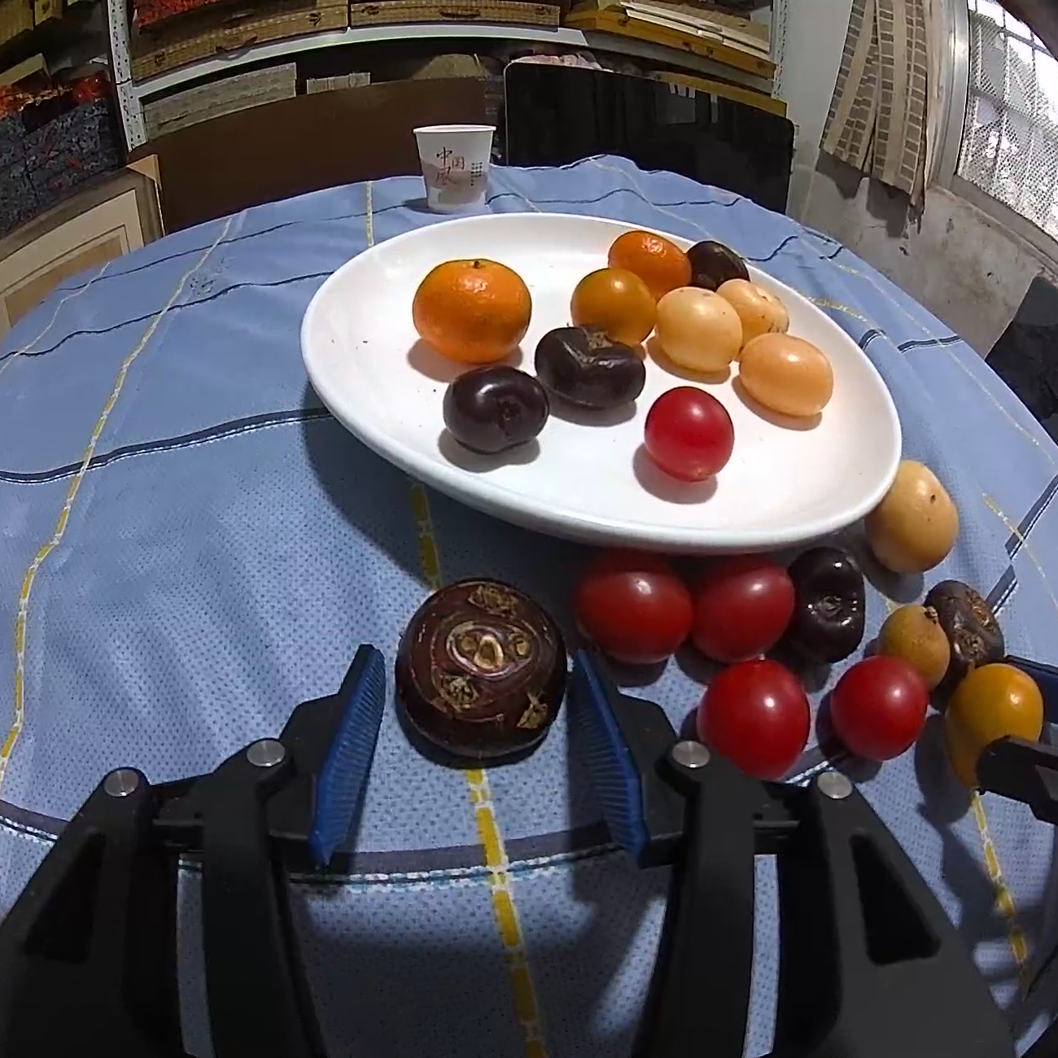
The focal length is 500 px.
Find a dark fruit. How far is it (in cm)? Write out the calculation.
Location: (495, 409)
Endpoints: (445, 424), (545, 390)
Span in the image = √((545 − 445)² + (424 − 390)²) = 106 px
Physical span ≈ 3.3 cm
Distance = focal length × physical span ÷ span in the image = 500 × 3.3 ÷ 106 = 15.6 cm
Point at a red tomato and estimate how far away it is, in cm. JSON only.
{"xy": [753, 718], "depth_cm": 9.3}
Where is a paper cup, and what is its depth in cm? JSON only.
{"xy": [454, 152], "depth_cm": 33.4}
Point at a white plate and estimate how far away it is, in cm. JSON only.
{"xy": [789, 487], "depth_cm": 15.7}
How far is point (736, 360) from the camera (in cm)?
20.8
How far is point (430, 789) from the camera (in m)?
0.11
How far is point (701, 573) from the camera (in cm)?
12.0
